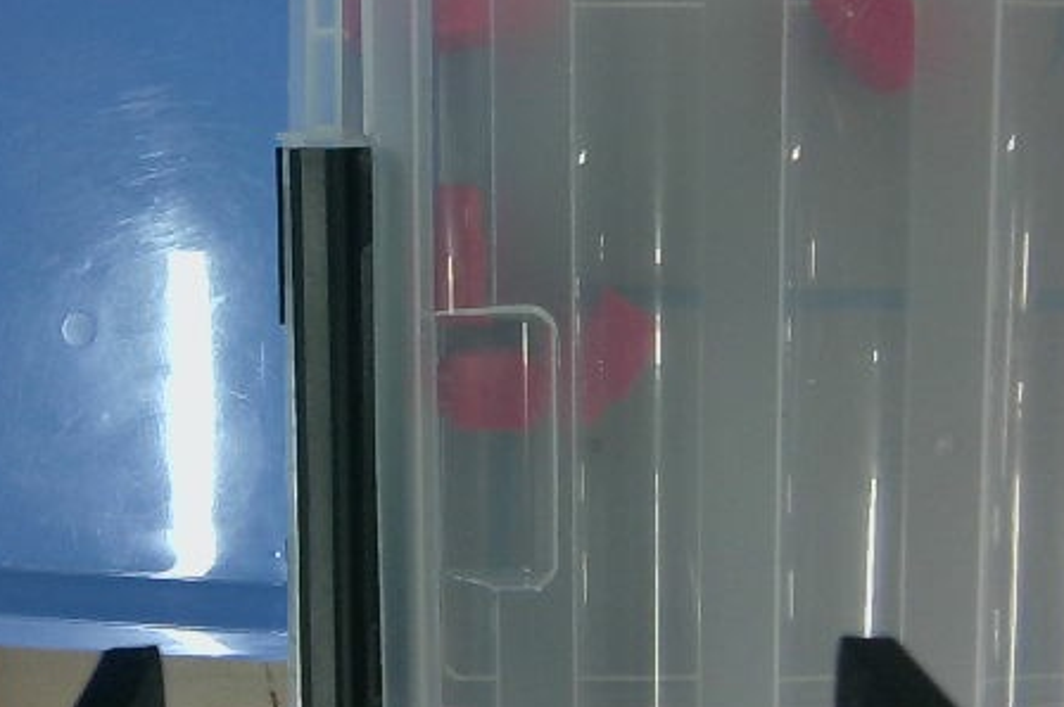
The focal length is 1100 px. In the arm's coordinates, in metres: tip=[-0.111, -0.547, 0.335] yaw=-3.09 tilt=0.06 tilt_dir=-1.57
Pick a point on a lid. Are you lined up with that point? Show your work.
Lid: pixel (17, 385)
Going straight down, the gripper lands at: (440, 364)
Error right in the image: about -0.187 m
Error up in the image: about -0.004 m
Image right, in the arm's axes = (cos(yaw), sin(yaw)) = (cos(-3.09), sin(-3.09)) = (-0.999, -0.052)
Image up, in the arm's axes = (-sin(yaw), cos(yaw)) = (0.052, -0.999)
Move = error right * image right + error up * image up = -0.187 * (-0.999, -0.052) + (-0.004) * (0.052, -0.999) = (0.187, 0.014) m
Target = tip + move = (-0.111, -0.547) + (0.187, 0.014) = (0.076, -0.533) m
Length of the move = sqrt(0.187^2 + 0.014^2) = 0.188 m
Lined up (within 0.02 m)? 0.188 >= 0.02, so no
